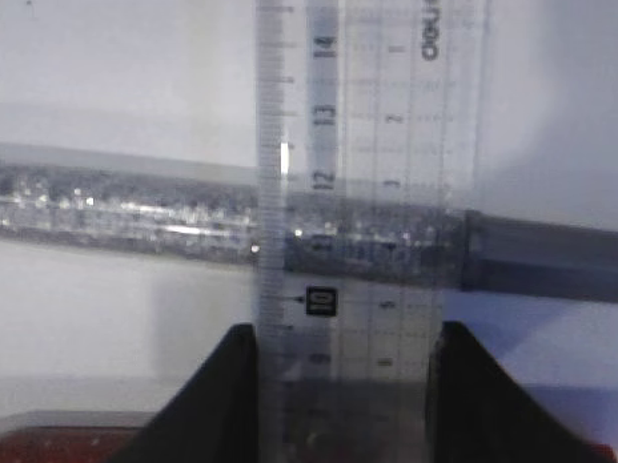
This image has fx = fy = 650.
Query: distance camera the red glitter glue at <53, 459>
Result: The red glitter glue at <53, 459> sits about 12.6 cm away.
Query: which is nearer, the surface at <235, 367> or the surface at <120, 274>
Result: Should be the surface at <235, 367>.
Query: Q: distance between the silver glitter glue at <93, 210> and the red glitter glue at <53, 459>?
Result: The distance is about 4.8 cm.
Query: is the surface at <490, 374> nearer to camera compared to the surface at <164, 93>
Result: Yes
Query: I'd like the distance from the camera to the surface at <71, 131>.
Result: 12.1 cm or so.
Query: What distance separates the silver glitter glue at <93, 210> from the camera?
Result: It's about 11.2 cm away.
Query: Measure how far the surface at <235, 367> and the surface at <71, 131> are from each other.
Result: Approximately 5.4 cm.
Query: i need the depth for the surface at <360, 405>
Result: The camera is 11.2 cm from the surface at <360, 405>.
